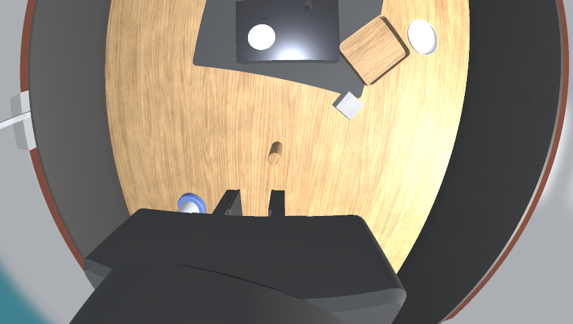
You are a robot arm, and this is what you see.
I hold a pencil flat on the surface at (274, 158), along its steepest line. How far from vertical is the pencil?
roughly 89 degrees
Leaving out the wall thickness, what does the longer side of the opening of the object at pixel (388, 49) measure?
roughly 14 cm
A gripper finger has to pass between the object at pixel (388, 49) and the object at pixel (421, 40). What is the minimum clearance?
roughly 2 cm
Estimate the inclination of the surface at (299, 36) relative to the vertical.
roughly 90 degrees
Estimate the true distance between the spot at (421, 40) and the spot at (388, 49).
roughly 11 cm
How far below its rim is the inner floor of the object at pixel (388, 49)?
roughly 2 cm
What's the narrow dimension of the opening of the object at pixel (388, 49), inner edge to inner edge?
roughly 11 cm
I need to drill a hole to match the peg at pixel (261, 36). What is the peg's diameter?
roughly 5 cm
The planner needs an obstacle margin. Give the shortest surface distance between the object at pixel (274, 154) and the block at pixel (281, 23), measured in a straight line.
roughly 18 cm
